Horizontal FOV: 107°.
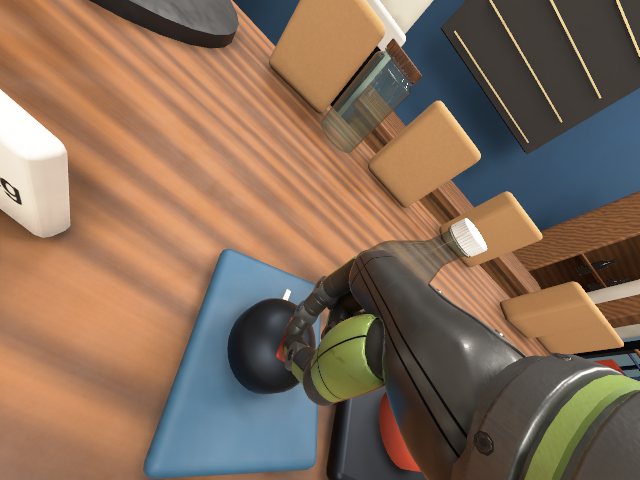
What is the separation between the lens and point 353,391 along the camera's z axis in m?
0.097

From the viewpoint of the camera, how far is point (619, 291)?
174.4 centimetres

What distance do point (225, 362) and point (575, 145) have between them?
3.363 metres

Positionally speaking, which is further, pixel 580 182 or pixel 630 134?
pixel 580 182

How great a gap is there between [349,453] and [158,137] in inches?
14.95

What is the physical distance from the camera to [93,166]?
0.691 ft

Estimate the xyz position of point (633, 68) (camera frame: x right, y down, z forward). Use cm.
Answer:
(208.8, -114.2, 156.8)

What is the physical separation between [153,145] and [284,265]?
7.80 inches

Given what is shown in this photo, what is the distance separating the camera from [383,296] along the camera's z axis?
10.0 centimetres

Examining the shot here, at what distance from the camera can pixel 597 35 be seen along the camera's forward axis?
4.975ft

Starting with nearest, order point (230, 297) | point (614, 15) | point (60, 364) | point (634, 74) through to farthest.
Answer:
point (60, 364) → point (230, 297) → point (614, 15) → point (634, 74)

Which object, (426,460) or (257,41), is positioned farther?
(257,41)

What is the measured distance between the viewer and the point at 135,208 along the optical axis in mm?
216

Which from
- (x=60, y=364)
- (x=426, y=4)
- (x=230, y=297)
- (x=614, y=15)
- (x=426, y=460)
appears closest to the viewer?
(x=426, y=460)

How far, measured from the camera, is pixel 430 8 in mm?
1890

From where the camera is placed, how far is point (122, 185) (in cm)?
21.9

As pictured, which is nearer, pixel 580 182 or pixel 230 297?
pixel 230 297

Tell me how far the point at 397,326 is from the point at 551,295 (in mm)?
974

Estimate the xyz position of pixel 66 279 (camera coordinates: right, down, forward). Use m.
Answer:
(-0.177, 0.028, 0.165)

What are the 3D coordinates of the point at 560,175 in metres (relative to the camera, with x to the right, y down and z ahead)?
(2.460, -0.660, 2.409)

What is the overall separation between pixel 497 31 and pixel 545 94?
0.590m

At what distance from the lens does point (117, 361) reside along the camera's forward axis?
0.530ft

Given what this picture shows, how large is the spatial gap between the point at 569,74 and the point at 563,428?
2641 mm
